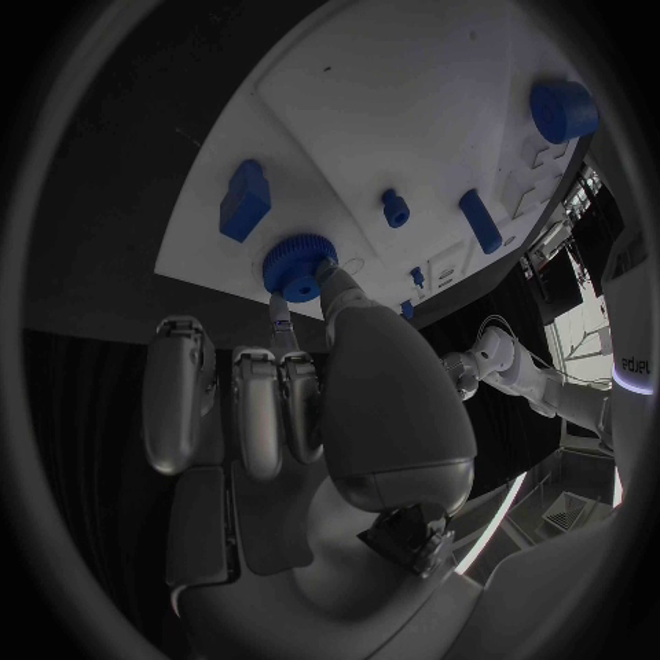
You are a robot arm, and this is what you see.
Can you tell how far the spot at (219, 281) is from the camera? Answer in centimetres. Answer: About 12.7 cm from the camera.
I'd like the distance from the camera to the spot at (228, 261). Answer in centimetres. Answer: It's 11.6 cm away.
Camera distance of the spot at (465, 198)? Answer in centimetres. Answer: I'd estimate 9.5 cm.
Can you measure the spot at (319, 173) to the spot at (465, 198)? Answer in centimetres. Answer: About 10.3 cm, straight-line.
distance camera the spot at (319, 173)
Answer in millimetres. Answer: Maybe 83 mm.
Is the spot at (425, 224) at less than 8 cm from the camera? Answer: No
